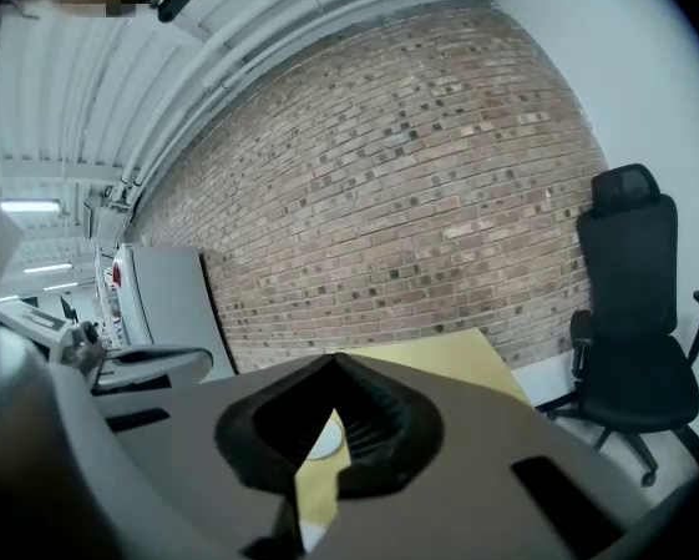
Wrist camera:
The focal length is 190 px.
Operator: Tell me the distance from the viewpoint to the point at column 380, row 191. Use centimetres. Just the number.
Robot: 79.0
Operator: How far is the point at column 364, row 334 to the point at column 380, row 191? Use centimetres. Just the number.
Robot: 70.0
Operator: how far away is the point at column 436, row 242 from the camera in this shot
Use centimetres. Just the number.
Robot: 76.9
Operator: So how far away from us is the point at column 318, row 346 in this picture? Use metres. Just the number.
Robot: 1.051
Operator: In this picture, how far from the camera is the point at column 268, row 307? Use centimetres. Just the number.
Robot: 111.0
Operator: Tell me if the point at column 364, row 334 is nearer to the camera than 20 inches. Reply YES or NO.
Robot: NO
